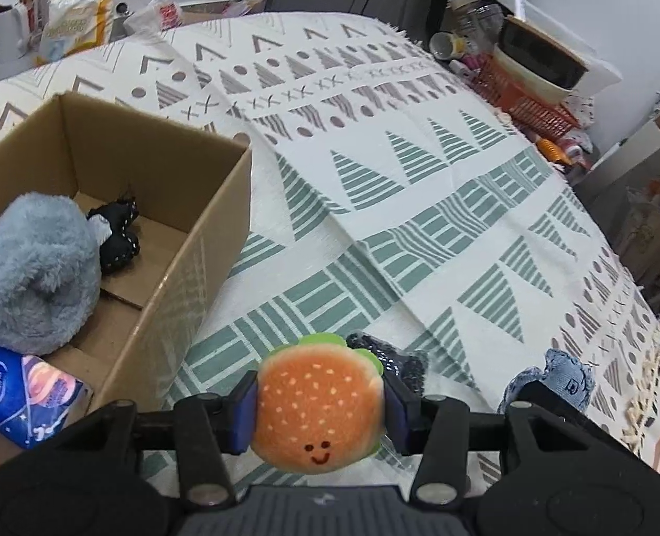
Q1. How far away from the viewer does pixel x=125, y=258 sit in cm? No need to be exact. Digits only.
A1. 23

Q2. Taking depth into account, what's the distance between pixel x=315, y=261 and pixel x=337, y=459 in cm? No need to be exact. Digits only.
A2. 19

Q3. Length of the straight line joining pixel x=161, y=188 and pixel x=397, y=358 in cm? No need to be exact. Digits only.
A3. 19

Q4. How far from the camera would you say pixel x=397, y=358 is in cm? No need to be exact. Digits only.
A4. 24

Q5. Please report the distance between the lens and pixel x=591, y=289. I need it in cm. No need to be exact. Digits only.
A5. 40

